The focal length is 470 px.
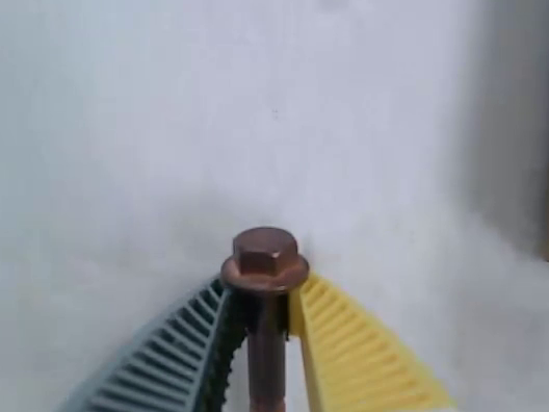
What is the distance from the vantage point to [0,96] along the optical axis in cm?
17.1

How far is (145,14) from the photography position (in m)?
0.17

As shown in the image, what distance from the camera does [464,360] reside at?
0.15m

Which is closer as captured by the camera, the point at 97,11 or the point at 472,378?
the point at 472,378

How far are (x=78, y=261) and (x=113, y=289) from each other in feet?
0.05

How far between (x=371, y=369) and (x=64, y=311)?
10.8 centimetres

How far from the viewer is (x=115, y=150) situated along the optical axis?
0.17 metres

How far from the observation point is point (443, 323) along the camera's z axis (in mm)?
150

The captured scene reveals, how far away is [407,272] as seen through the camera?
15.3 cm

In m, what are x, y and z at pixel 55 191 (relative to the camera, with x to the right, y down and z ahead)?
(-0.075, -0.005, 0.163)

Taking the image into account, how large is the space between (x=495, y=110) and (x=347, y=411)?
0.12 meters

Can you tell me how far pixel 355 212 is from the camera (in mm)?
158

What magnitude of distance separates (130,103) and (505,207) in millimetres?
135

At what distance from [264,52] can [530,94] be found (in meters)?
0.10

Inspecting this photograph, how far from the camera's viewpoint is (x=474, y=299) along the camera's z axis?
151mm

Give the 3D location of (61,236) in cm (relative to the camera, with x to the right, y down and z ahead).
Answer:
(-7.2, 1.0, 16.0)

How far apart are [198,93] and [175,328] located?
0.306 ft

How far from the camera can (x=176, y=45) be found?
17.2 centimetres

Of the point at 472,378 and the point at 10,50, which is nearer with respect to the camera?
the point at 472,378

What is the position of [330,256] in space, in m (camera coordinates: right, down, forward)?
(0.018, 0.017, 0.155)
